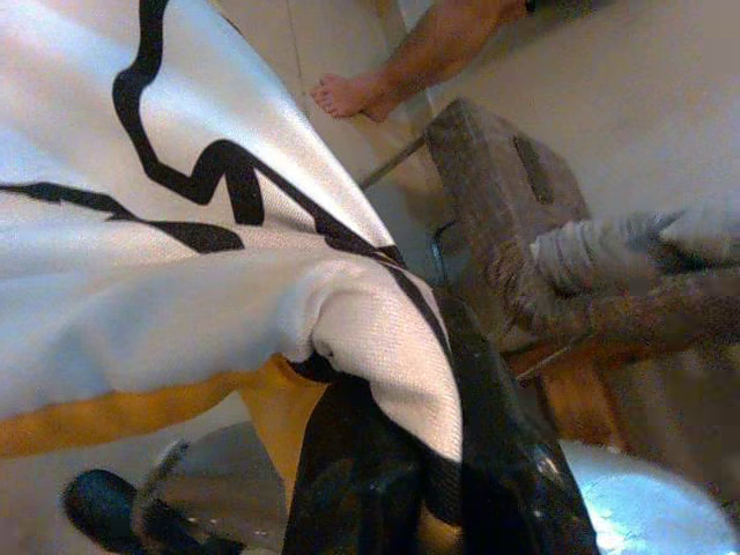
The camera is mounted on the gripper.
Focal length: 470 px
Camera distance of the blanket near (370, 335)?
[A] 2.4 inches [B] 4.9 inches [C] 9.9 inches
[A]
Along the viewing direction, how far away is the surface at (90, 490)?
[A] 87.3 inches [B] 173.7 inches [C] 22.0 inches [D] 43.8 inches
[C]
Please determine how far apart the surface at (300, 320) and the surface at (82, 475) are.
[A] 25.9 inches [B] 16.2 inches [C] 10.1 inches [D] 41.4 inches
[A]
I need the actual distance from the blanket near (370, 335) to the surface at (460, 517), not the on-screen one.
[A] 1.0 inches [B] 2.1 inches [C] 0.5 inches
[A]
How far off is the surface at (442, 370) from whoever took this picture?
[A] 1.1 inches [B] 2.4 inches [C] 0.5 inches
[B]
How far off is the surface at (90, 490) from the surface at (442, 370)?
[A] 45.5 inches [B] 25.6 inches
[B]
